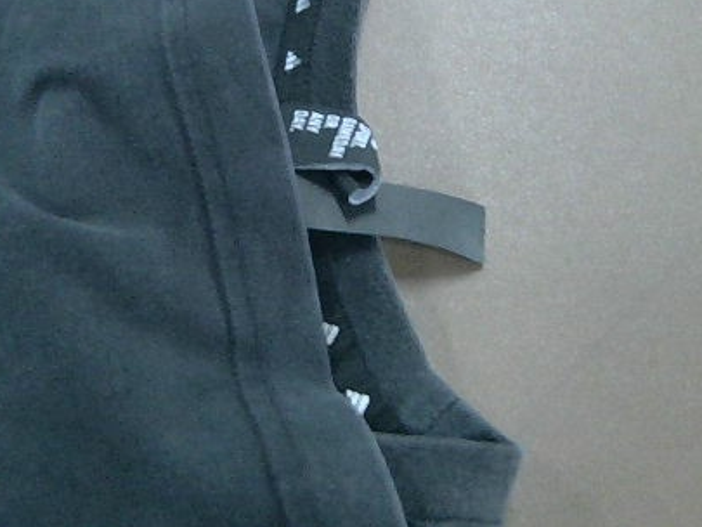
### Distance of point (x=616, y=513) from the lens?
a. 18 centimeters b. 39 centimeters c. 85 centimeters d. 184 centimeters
a.

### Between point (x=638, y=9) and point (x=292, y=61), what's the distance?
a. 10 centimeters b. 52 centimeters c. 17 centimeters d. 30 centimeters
a.

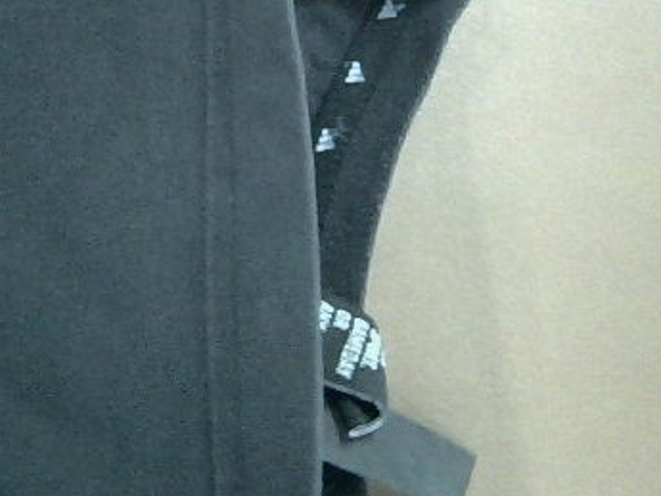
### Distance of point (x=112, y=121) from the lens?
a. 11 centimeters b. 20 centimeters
b.

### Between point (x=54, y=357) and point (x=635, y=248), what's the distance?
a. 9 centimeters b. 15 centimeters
b.

